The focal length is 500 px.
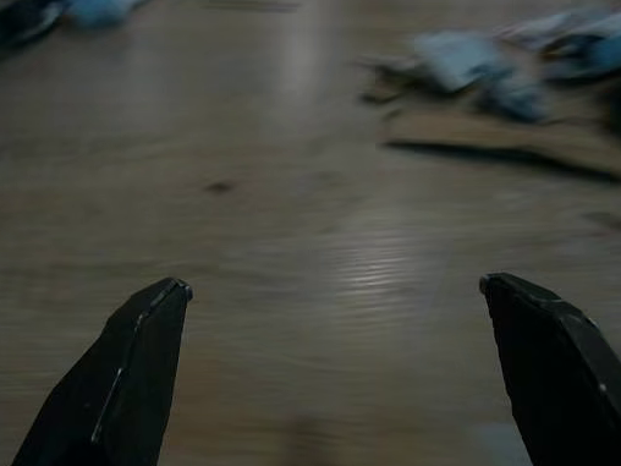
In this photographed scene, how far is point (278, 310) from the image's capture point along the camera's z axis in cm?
21.1

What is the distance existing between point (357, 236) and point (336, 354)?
75 mm

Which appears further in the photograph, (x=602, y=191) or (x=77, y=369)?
(x=602, y=191)

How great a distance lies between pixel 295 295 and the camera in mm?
218

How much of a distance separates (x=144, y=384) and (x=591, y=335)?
0.232 feet

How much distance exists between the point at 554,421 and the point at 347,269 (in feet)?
0.510

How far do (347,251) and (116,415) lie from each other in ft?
0.594

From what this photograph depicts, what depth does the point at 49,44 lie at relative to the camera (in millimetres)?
464

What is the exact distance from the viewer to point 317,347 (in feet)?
0.641

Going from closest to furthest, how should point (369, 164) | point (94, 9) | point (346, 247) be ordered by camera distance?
point (346, 247) → point (369, 164) → point (94, 9)

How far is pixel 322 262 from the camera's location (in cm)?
23.6

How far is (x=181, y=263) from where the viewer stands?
0.756 feet

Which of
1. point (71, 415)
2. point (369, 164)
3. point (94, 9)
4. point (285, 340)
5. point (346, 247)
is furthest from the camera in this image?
point (94, 9)

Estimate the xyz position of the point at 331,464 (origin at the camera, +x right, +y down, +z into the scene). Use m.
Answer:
(0.007, 0.073, 0.160)

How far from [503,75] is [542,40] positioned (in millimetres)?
94

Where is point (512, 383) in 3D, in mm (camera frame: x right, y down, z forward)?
(38, 28, 95)

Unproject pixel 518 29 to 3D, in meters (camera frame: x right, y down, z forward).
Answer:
(0.212, -0.207, 0.512)

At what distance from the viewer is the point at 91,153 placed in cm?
30.2

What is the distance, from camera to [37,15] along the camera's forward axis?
44.1 cm

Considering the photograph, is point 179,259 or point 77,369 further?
point 179,259

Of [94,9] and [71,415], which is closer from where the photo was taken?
[71,415]

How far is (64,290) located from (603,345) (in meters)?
0.203

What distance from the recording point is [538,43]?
0.448 metres
